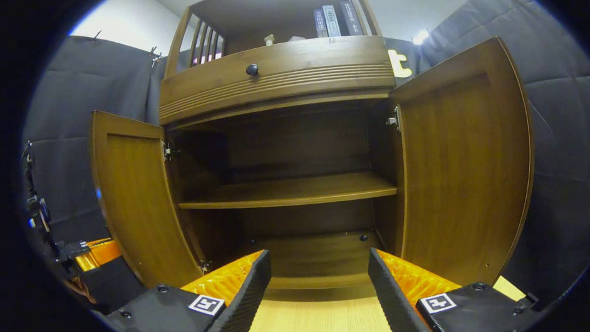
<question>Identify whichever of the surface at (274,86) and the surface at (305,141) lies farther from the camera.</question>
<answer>the surface at (305,141)</answer>
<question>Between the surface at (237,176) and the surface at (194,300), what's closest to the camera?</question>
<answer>the surface at (194,300)</answer>
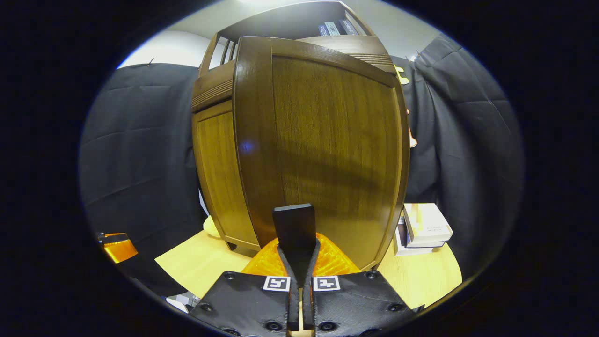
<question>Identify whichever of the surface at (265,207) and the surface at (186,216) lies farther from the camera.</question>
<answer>the surface at (186,216)</answer>
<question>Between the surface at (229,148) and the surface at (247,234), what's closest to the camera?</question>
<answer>the surface at (229,148)</answer>
